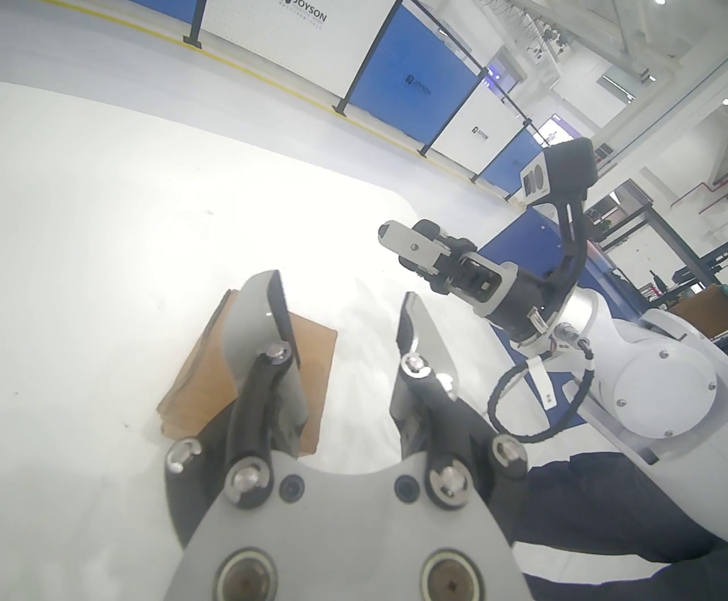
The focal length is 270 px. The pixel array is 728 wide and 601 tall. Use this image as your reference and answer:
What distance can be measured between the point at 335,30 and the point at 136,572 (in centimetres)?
333.4

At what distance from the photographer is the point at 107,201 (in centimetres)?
25.2

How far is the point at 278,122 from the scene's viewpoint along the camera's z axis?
204.7 centimetres

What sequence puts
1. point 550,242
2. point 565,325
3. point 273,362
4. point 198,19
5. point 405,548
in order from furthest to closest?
point 198,19, point 550,242, point 565,325, point 273,362, point 405,548

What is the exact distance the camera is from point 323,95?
109.97 inches

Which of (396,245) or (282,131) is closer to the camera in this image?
(396,245)

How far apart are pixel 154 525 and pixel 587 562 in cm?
194.3

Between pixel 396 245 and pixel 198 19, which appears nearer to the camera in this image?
pixel 396 245

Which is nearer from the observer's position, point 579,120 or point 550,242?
point 550,242

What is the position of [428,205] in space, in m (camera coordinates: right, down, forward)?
(0.789, -0.993, 2.851)

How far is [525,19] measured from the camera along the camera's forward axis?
4.027 meters

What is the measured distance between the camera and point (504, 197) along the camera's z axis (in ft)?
16.256

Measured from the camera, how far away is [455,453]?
66 mm

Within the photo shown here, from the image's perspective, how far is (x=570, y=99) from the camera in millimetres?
4731

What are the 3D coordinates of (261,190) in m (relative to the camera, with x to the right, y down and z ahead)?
(-0.134, -0.159, 0.393)

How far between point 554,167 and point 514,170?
546.7 cm

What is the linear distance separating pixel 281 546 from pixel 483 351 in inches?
19.21

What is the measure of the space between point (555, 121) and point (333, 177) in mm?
6727

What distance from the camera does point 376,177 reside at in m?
2.511

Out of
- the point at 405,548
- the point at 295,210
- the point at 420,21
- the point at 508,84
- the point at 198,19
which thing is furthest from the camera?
the point at 508,84

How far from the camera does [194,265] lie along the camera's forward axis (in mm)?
266

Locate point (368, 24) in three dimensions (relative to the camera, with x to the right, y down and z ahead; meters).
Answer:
(0.131, -2.481, 2.301)

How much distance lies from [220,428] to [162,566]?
0.501 feet
